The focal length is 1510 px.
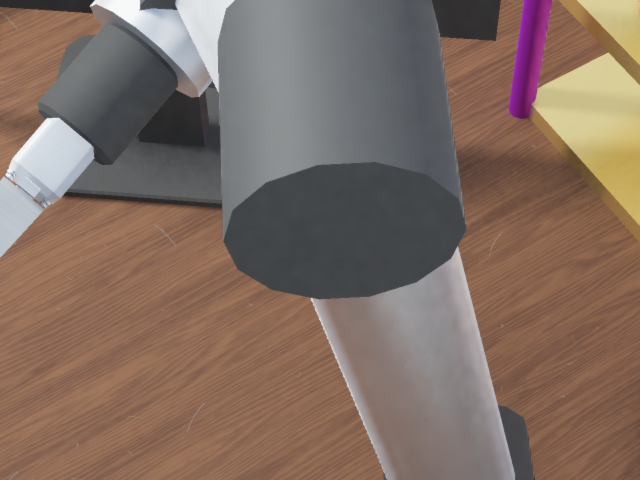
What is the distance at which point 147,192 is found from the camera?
48.28 inches

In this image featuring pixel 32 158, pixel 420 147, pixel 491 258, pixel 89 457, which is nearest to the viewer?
pixel 420 147

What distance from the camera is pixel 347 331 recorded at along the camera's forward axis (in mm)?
716

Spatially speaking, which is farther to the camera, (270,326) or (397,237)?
(270,326)

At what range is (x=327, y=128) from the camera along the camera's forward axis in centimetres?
58.2

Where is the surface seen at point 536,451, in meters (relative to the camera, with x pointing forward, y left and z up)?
(1.104, -0.158, -0.154)

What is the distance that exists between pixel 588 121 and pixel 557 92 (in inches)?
1.52

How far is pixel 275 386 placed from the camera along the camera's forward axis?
3.728 feet

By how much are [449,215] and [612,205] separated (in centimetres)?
63.9

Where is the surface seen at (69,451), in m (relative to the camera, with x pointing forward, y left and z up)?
(1.108, 0.184, -0.155)

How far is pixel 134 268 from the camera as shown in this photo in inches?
47.13

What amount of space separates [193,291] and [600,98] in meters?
0.378

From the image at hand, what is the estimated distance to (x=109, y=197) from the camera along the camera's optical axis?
1231mm

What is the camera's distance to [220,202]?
1.221 meters

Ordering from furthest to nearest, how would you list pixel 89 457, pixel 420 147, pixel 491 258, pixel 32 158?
pixel 491 258
pixel 89 457
pixel 32 158
pixel 420 147

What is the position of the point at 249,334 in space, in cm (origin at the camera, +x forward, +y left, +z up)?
(116.2, 5.4, -7.3)

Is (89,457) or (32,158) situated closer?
(32,158)

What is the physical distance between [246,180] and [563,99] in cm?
71.8

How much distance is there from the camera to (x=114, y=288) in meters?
1.187

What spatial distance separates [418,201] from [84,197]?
2.236 feet

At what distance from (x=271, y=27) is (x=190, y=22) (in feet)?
0.444

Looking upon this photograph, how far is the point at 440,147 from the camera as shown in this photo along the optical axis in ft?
1.973
